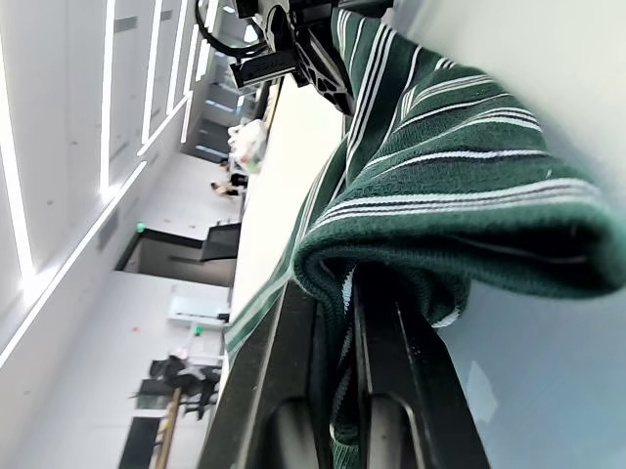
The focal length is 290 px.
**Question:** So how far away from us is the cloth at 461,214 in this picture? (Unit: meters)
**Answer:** 0.060 m

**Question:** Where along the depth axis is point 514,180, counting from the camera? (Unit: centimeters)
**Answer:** 6.4 cm

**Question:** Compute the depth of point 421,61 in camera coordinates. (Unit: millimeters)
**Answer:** 147 mm

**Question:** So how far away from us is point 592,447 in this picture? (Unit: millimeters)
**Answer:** 78 mm

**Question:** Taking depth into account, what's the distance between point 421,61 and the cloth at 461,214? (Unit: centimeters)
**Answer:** 12.4 cm

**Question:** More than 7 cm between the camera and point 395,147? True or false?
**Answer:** True

